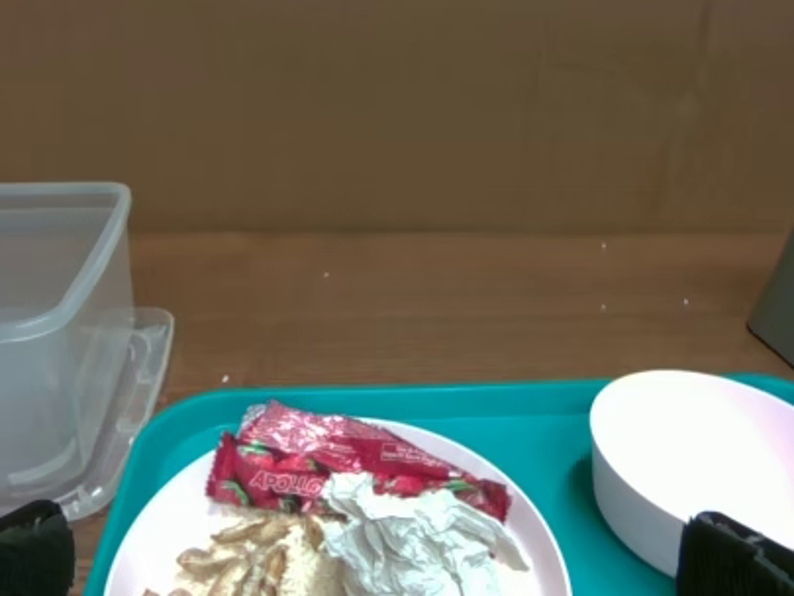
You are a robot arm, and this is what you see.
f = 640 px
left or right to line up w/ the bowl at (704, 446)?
It's right for the bowl at (704, 446).
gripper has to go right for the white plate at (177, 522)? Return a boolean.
False
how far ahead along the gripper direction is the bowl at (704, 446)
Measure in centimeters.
Roughly 20.4 cm ahead of the tips.
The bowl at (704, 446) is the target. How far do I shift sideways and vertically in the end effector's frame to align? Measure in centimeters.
To line the gripper up with the bowl at (704, 446) in its own frame, it should move 17.5 cm to the right and 14.2 cm down.
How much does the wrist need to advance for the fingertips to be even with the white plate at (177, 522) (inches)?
5.9 in in the pointing direction.
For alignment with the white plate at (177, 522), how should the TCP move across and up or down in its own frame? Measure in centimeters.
Go 9.3 cm to the left and 14.3 cm down.
